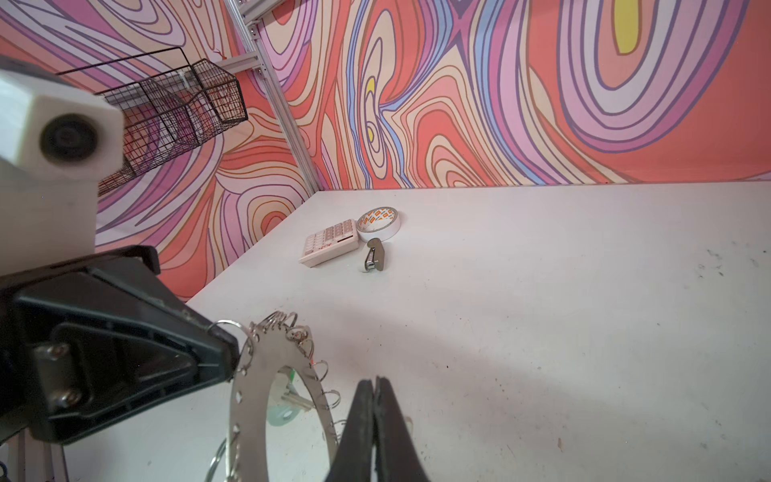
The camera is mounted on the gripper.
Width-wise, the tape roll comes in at 0.087m.
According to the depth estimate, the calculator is 0.543m from the camera.
